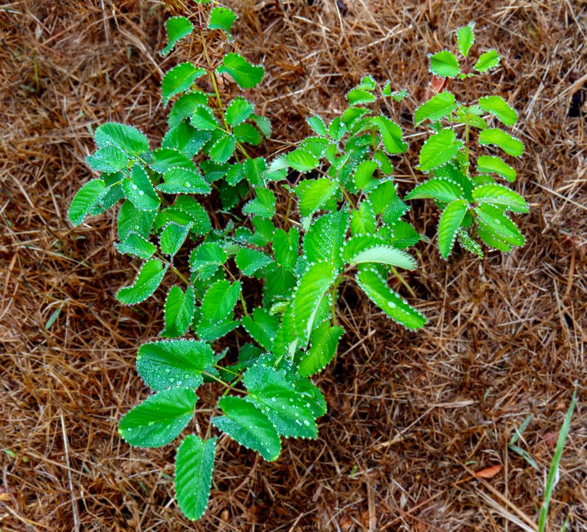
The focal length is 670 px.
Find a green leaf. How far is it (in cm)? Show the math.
Pixel: (194, 475)
Endpoints: (190, 518), (197, 436)
Size in the image = sqrt((197 - 190)**2 + (518 - 436)**2) = 82 px
Real size ~ 3.8 cm
Distance = focal length * real size / size in the image = 670 * 3.8 / 82 = 31.0 cm
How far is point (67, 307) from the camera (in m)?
0.461
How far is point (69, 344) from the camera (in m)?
0.459
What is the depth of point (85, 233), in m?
0.465
